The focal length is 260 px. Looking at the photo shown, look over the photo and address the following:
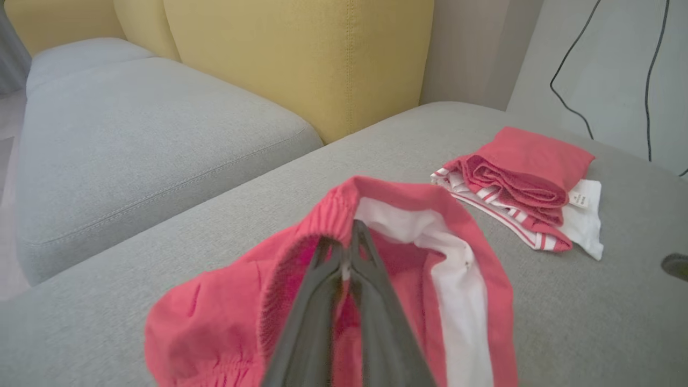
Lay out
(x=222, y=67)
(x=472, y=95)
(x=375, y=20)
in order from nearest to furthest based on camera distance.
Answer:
(x=375, y=20) → (x=472, y=95) → (x=222, y=67)

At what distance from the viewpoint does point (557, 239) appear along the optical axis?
25.2cm

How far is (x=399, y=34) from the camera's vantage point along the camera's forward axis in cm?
55.7

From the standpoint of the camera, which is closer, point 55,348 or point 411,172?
point 55,348

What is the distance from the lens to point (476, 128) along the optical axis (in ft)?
1.55

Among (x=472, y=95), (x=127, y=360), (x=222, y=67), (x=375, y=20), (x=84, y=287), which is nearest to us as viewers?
(x=127, y=360)

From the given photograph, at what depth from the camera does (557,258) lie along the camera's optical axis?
0.818 ft

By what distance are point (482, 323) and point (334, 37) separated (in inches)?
21.53

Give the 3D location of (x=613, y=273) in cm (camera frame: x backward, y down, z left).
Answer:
(-24.3, 6.7, -26.1)

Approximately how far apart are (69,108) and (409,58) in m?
0.87

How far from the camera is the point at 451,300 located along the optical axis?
0.429 feet

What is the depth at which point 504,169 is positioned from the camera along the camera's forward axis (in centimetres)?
27.0

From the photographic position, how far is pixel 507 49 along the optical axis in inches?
24.68

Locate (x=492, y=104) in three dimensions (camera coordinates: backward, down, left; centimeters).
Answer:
(-72.3, -28.1, -41.3)

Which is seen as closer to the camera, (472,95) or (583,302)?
(583,302)

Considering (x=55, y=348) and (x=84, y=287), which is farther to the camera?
(x=84, y=287)

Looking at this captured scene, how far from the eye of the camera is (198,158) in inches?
18.31

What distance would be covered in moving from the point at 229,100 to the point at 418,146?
497 mm

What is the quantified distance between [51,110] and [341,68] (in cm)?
77.6

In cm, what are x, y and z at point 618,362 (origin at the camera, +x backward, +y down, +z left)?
(-18.8, 12.1, -21.0)

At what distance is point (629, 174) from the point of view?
0.37 meters

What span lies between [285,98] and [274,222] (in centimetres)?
51.6

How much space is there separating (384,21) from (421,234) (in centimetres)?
53.9
